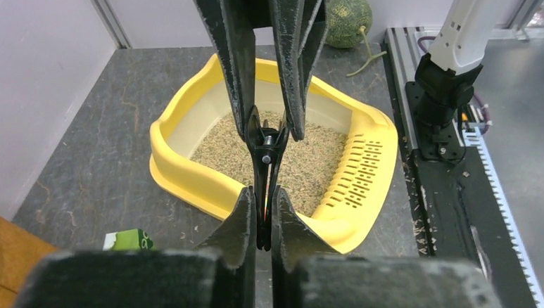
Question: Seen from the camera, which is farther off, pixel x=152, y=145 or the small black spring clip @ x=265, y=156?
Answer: pixel x=152, y=145

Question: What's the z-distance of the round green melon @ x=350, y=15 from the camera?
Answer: 65.7 cm

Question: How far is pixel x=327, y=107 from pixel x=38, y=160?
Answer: 58.9 cm

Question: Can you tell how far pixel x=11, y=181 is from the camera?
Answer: 55.9 cm

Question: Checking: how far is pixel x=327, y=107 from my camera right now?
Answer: 54.7 cm

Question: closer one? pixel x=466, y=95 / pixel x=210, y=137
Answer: pixel x=466, y=95

